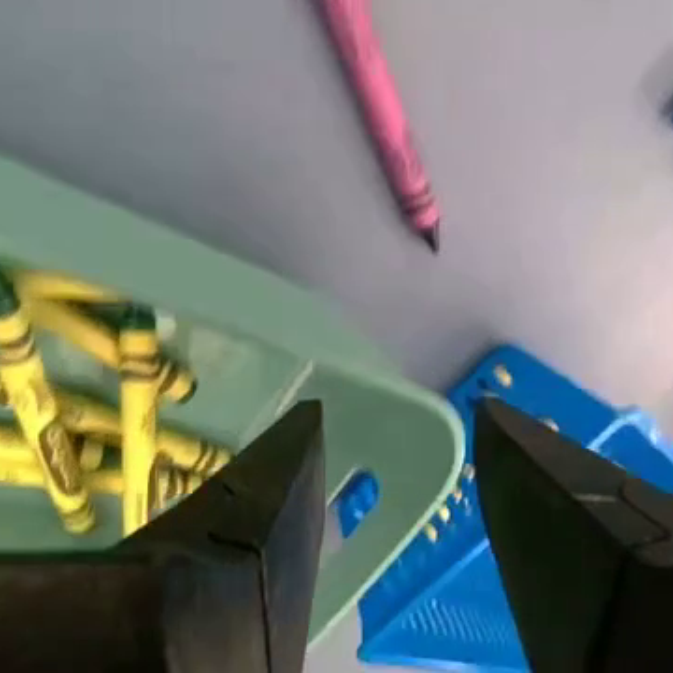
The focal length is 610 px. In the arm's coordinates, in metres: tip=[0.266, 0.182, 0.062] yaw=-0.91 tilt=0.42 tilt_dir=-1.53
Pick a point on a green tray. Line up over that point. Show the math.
Green tray: pixel (361, 400)
Spot straight below the gripper: (292, 266)
Offset right in the picture ≈ 0.009 m
Offset up in the picture ≈ -0.027 m
Picture right, in the arm's axes = (cos(yaw), sin(yaw)) = (cos(-0.91), sin(-0.91)) = (0.614, -0.790)
Picture up, in the arm's axes = (-sin(yaw), cos(yaw)) = (0.790, 0.614)
Move = offset right * picture right + offset up * picture up = 0.009 * (0.614, -0.790) + (-0.027) * (0.790, 0.614) = (-0.016, -0.024) m
Target = tip + move = (0.266, 0.182) + (-0.016, -0.024) = (0.250, 0.158) m
Distance to move = sqrt((-0.016)^2 + (-0.024)^2) = 0.029 m
Lined up already (within 0.02 m)? 0.029 >= 0.02, so no
